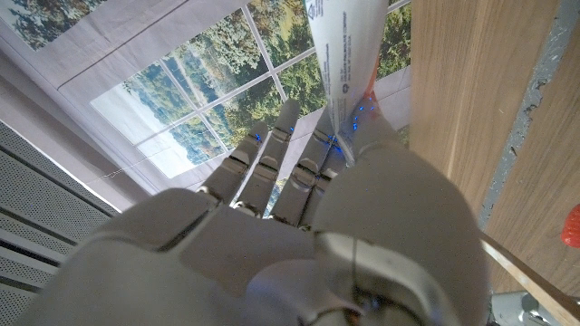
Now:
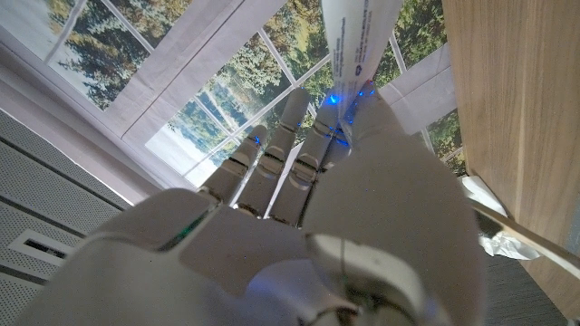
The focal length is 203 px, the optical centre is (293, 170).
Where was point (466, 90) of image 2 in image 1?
[418, 109]
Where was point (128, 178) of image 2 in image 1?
[62, 138]
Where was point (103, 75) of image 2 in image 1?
[41, 7]
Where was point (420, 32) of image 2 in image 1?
[390, 50]
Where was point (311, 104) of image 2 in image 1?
[287, 96]
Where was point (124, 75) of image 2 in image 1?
[71, 14]
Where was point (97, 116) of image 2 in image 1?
[24, 54]
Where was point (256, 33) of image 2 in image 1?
[240, 9]
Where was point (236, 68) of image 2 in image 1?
[212, 40]
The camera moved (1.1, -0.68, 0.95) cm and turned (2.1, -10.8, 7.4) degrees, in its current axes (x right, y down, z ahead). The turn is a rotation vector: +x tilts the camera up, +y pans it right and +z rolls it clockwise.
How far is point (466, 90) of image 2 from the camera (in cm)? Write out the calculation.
Match in image 1: (418, 109)
Lens distortion: small, but non-square pixels can throw off triangulation
Estimated depth ~ 40.7 cm
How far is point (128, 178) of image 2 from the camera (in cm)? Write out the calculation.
Match in image 1: (62, 138)
Lens distortion: small
With the camera's turn undone = (62, 138) rotated by (-2.1, 10.8, -7.4) degrees = (134, 173)
Parallax in x = 134 - 128 = 6 px, too small to triangulate
Estimated depth ~ 55.9 cm
